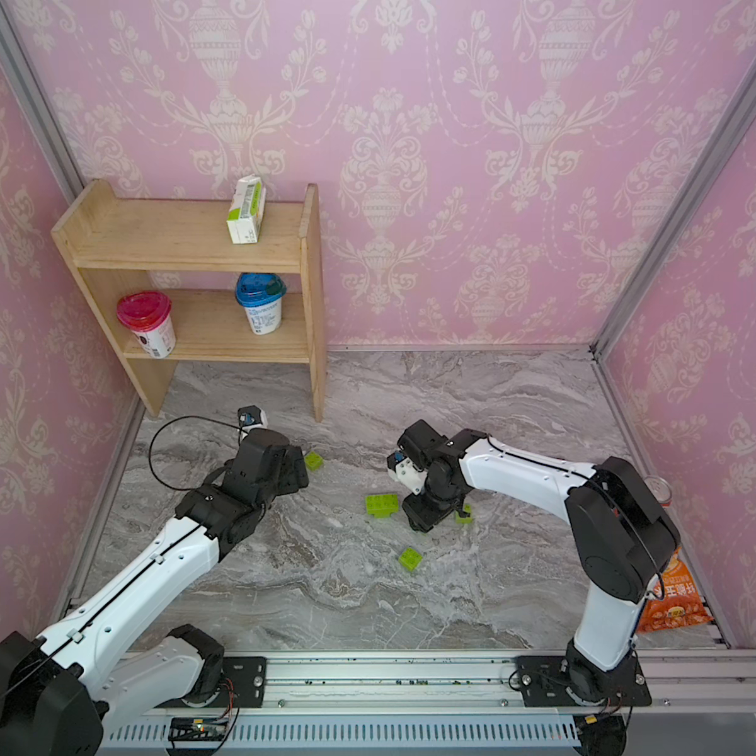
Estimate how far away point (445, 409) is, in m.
1.109
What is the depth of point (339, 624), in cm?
81.3
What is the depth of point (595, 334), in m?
1.239
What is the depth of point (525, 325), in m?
1.216
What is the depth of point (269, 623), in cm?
81.6
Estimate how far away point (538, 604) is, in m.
0.833
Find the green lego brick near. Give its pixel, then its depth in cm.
(411, 559), 86.8 cm
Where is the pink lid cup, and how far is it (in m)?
(158, 339), 0.870 m
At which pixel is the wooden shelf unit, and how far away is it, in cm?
(165, 299), 87.5 cm
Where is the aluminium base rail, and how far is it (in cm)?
(360, 702), 74.7 cm
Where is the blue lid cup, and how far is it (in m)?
(261, 302), 0.881 m
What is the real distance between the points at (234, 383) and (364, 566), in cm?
54.7
